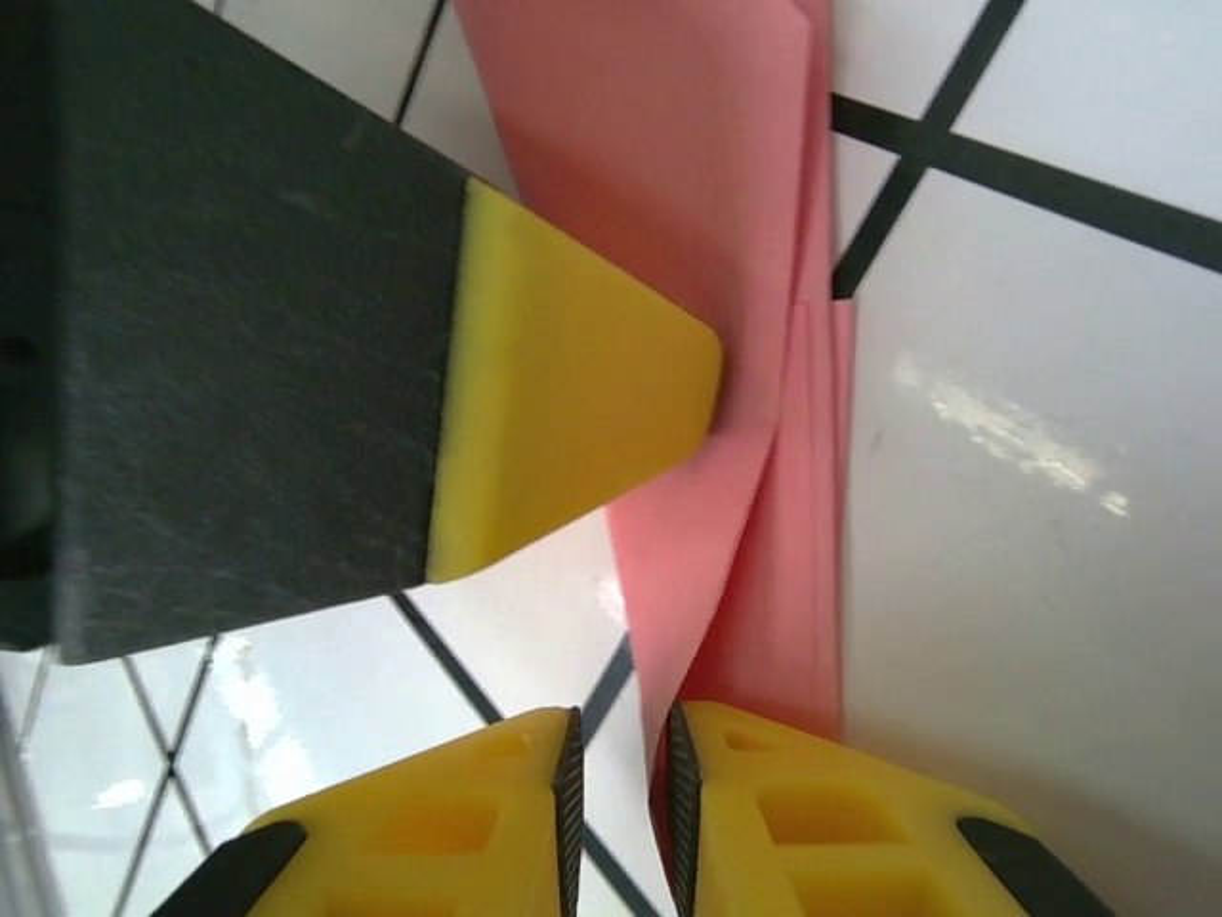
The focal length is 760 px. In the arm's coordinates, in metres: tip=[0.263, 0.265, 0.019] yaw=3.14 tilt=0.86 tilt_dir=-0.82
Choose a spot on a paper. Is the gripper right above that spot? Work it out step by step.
Paper: at (663, 128)
Spot straight below the gripper: (664, 732)
Error right in the image ≈ 0.005 m
Error up in the image ≈ 0.082 m
Image right, in the arm's axes = (cos(yaw), sin(yaw)) = (cos(3.14), sin(3.14)) = (-1.000, 0.002)
Image up, in the arm's axes = (-sin(yaw), cos(yaw)) = (-0.002, -1.000)
Move = error right × image right + error up × image up = 0.005 × (-1.000, 0.002) + 0.082 × (-0.002, -1.000) = (-0.005, -0.082) m
Goal = tip + move = (0.263, 0.265) + (-0.005, -0.082) = (0.258, 0.183) m
Length of the move = √((-0.005)² + (-0.082)²) = 0.082 m
Lined up (within 0.02 m)? 0.082 ≥ 0.02, so no
